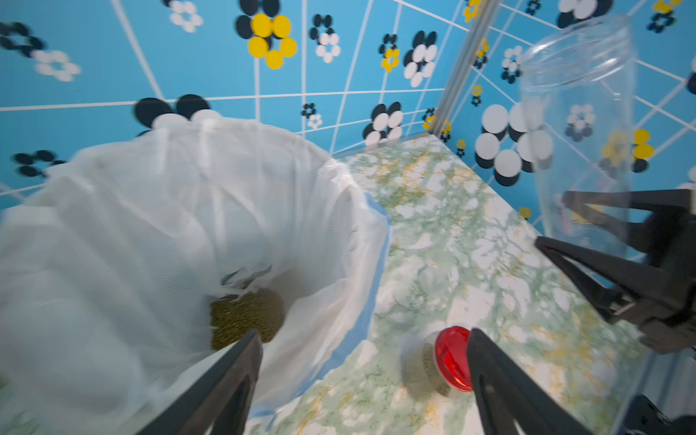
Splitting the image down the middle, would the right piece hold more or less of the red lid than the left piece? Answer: More
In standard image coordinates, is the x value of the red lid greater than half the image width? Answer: Yes
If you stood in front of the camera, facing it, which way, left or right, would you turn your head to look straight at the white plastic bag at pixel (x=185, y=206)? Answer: Right
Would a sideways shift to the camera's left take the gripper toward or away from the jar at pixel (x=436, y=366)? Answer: Away from
